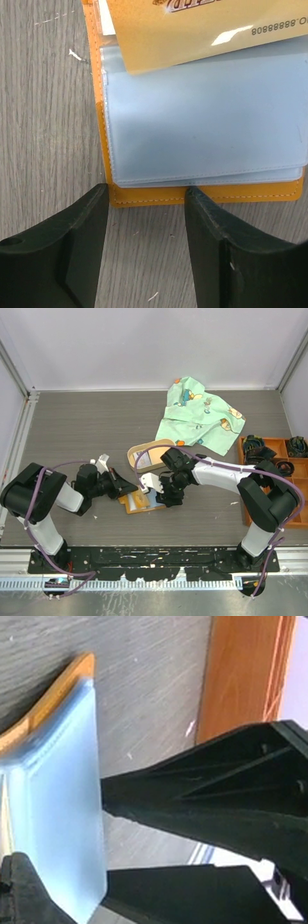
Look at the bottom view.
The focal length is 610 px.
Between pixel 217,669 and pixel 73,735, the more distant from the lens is pixel 217,669.
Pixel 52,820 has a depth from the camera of 18.8 cm.
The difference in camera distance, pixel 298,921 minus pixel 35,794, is 8.3 cm.
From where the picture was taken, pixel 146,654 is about 31.8 cm away.
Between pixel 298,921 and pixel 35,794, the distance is 13.3 cm.
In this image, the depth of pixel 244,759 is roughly 25.6 cm.
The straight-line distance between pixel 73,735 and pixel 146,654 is 13.2 cm.
